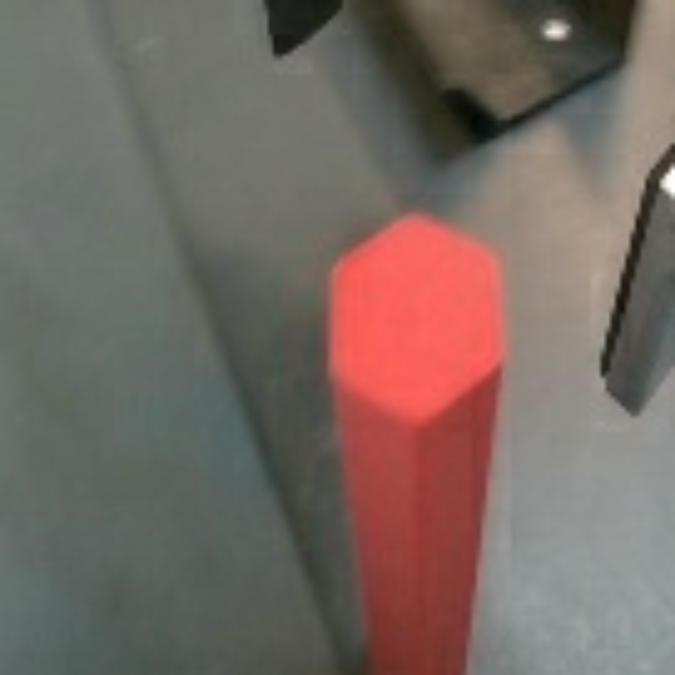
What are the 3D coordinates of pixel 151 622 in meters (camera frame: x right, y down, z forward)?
(-0.050, 0.058, 0.217)

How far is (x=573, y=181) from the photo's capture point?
0.34m

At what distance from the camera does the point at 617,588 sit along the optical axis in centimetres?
25.9

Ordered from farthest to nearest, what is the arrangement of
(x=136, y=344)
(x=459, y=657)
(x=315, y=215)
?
1. (x=315, y=215)
2. (x=136, y=344)
3. (x=459, y=657)

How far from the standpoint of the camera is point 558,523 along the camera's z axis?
272 millimetres

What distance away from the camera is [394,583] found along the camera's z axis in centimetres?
17.4

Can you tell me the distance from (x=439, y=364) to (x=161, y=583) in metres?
0.13

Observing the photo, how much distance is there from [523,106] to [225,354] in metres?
0.16

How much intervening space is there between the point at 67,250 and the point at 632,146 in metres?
0.24

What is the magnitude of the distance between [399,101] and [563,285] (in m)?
0.11

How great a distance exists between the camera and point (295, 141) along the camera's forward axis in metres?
0.36

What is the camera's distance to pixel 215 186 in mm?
357

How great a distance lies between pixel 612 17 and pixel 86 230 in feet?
0.81

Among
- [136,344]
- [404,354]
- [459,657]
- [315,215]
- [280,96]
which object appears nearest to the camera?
[404,354]

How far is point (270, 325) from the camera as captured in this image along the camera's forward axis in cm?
32.0

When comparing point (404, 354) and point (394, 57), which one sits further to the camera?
point (394, 57)

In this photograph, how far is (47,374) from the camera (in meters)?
0.24

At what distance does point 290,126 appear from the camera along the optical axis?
369 mm

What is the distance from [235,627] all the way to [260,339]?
106 mm

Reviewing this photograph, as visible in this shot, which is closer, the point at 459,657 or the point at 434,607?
the point at 434,607

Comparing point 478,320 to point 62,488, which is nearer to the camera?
point 478,320

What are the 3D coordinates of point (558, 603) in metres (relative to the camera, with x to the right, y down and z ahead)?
(0.076, 0.068, 0.259)

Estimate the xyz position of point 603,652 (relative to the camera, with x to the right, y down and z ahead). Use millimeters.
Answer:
(88, 79, 251)
